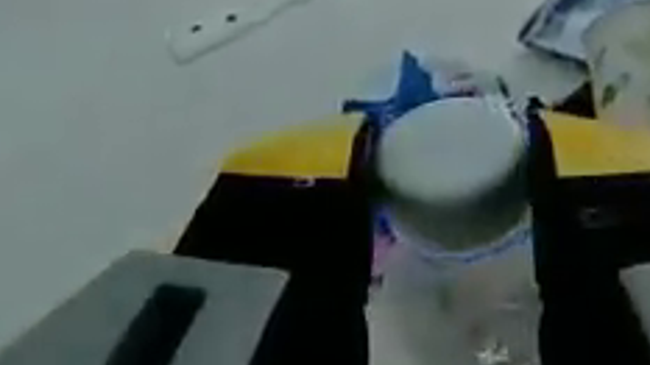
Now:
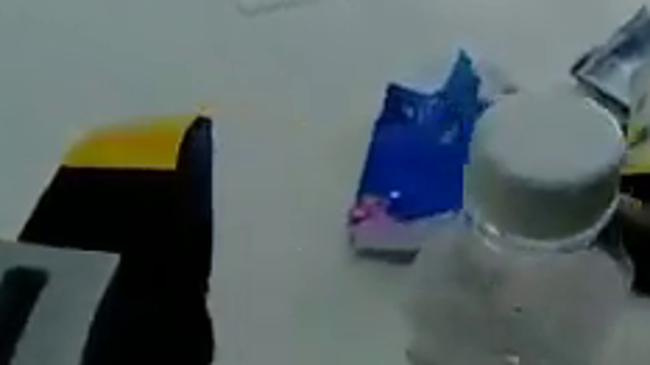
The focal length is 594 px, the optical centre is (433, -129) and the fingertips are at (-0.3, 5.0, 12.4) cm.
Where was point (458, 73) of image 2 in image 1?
[407, 75]
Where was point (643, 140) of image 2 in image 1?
[609, 100]
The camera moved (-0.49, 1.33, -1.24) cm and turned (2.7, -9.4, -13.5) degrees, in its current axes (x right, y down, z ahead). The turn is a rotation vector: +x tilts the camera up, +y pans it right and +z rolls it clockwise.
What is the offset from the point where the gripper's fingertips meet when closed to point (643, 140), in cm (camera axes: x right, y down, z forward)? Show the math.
In image 1: (609, 100)
Lens distortion: too large to triangulate
Depth by eye ~ 25.9 cm
Right of the camera ~ 10.4 cm
Down from the camera ~ 13.3 cm
From the fingertips = (right, down, depth) - fingertips = (10.4, 13.3, 25.9) - (-0.3, 5.0, 12.4) = (10.7, 8.3, 13.5) cm
Would the fingertips close on that exact spot? no
